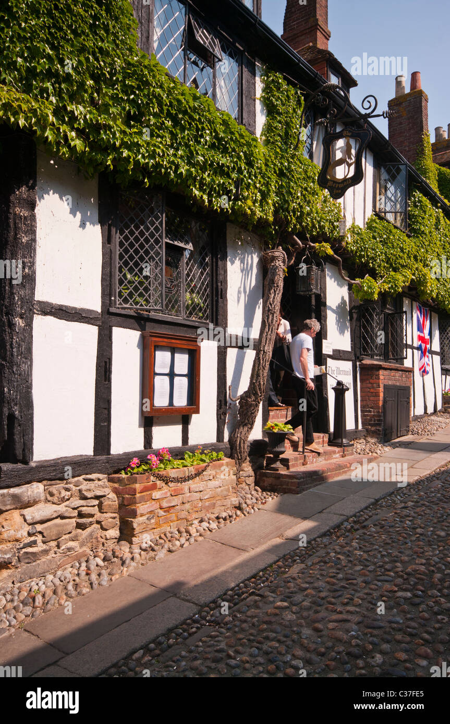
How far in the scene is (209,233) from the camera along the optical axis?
611 cm

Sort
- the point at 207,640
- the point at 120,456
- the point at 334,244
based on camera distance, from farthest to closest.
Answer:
the point at 334,244
the point at 120,456
the point at 207,640

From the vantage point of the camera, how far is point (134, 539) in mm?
4328

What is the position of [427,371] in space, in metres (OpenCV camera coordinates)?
(5.61, 0.27, 12.98)

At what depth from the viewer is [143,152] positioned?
4645mm

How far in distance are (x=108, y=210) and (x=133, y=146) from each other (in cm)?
66

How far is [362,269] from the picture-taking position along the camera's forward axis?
9.38m

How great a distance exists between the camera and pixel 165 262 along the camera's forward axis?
213 inches

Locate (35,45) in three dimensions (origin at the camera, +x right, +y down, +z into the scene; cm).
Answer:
(-154, -257, 379)

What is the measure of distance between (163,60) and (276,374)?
4818 mm

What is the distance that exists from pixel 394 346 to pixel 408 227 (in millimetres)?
2880

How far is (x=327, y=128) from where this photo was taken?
305 inches

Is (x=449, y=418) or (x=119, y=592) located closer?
(x=119, y=592)

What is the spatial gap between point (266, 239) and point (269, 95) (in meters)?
2.13

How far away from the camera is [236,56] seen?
6.57 m

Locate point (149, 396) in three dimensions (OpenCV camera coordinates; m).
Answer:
(-0.80, 0.36, 4.94)

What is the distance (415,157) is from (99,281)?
12.4 meters

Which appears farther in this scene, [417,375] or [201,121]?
[417,375]

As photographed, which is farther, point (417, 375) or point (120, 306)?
point (417, 375)

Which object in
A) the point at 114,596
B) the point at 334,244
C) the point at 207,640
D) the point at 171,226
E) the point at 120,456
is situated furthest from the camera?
the point at 334,244

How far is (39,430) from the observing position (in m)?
4.05

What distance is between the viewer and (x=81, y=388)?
173 inches

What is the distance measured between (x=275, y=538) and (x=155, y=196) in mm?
3844
